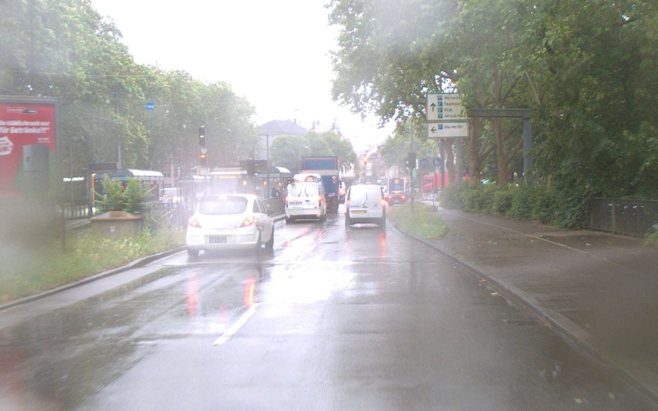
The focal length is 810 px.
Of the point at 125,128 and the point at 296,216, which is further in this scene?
the point at 125,128

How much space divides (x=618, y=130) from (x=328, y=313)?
1754cm

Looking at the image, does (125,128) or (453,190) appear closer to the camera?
(453,190)

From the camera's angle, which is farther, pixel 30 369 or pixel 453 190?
pixel 453 190

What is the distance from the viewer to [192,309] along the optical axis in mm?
18809

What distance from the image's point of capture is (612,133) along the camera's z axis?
24612 millimetres

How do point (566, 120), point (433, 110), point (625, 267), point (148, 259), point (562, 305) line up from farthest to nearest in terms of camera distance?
point (433, 110), point (566, 120), point (148, 259), point (625, 267), point (562, 305)

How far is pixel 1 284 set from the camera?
39.2ft

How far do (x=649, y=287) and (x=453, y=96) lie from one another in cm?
2479

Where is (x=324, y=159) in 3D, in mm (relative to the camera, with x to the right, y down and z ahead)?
(-283, -3117, 57740)

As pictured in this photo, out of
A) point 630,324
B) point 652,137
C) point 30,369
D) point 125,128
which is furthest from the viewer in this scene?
point 125,128

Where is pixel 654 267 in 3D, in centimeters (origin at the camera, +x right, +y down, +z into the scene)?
(573, 105, 1395)

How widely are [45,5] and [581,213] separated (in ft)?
112

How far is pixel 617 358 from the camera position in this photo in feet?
23.1

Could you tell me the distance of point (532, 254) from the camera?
56.6 feet

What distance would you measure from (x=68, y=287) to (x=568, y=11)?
18.2 meters

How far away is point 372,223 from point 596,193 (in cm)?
1202

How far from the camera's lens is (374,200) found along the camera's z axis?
3413 cm

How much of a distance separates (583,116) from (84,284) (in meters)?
15.1

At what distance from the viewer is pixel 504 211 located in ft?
129

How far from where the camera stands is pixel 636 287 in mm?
11677

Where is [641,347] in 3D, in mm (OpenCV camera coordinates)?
(2812, 1226, 7158)

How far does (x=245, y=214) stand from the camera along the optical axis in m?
18.8
